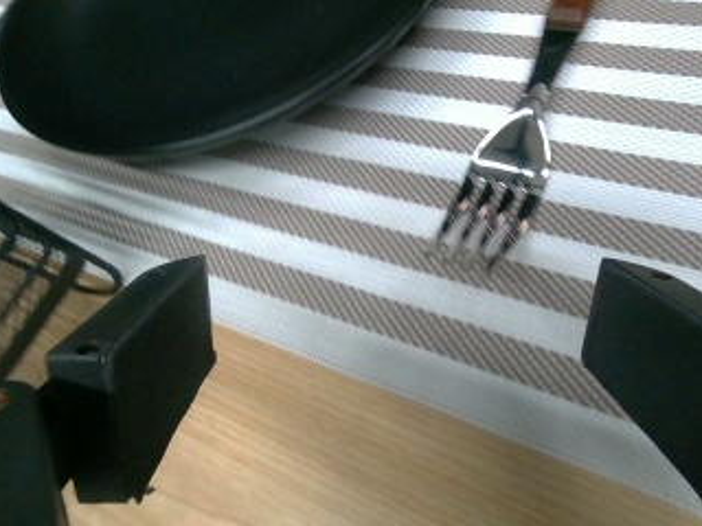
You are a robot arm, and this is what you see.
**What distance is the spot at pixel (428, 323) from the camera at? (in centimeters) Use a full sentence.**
The camera sees the spot at pixel (428, 323) at a depth of 13.9 cm.

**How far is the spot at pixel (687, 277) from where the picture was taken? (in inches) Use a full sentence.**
The estimated depth of the spot at pixel (687, 277) from the camera is 5.0 in.

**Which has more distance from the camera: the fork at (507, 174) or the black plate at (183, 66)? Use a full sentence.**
In terms of distance to the camera, between the black plate at (183, 66) and the fork at (507, 174) the larger belongs to the black plate.

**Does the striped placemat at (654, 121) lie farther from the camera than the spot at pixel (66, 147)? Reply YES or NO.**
NO

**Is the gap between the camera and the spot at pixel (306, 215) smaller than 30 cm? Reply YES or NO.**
YES

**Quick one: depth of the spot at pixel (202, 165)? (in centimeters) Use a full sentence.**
The spot at pixel (202, 165) is at a depth of 18.9 cm.

